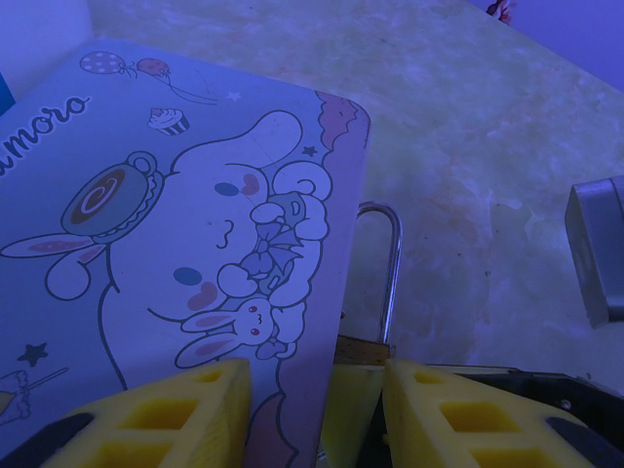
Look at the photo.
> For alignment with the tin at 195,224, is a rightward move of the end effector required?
nope
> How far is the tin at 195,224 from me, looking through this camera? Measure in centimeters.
12
